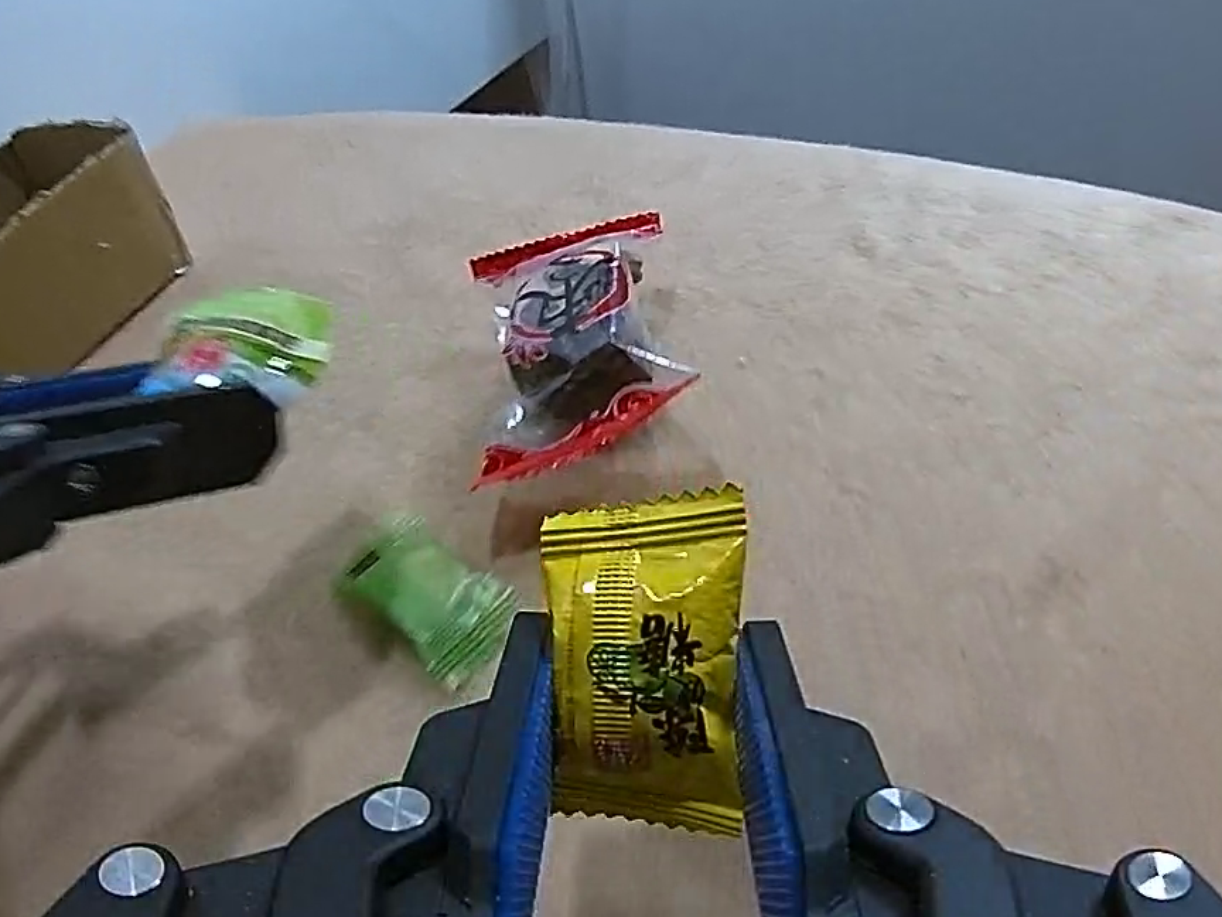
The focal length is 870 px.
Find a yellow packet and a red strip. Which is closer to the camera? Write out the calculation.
Yellow packet: at (641, 586), depth ≈ 11.3 cm
Red strip: at (491, 266), depth ≈ 24.3 cm
Compare the depths: 11.3 < 24.3
Closer: yellow packet
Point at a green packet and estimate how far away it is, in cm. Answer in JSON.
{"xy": [453, 612], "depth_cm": 18.1}
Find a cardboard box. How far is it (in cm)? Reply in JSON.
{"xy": [20, 266], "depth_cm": 25.0}
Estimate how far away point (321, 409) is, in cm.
24.1
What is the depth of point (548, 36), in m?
0.788
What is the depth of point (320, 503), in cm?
21.4
